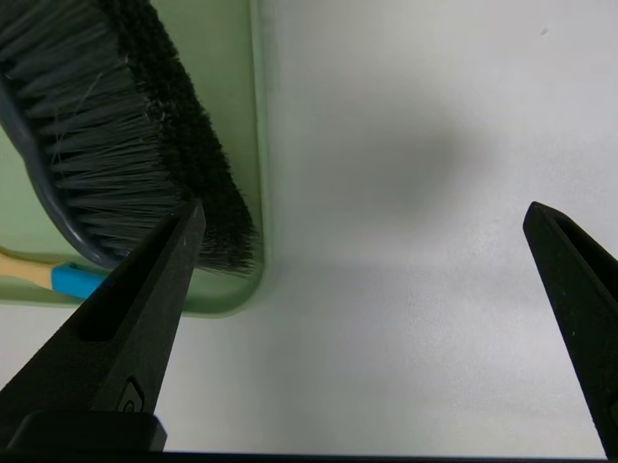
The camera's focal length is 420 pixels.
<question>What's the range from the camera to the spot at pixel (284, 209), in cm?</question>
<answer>21 cm, roughly.</answer>
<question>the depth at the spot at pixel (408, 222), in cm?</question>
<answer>Approximately 20 cm.</answer>
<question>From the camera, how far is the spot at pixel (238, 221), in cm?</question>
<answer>Roughly 20 cm from the viewpoint.</answer>
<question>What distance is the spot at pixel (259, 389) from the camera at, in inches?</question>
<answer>Close to 9 in.</answer>
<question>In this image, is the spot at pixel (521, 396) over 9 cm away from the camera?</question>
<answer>yes</answer>
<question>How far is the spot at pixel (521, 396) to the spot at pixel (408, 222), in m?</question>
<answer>It's about 0.11 m.</answer>
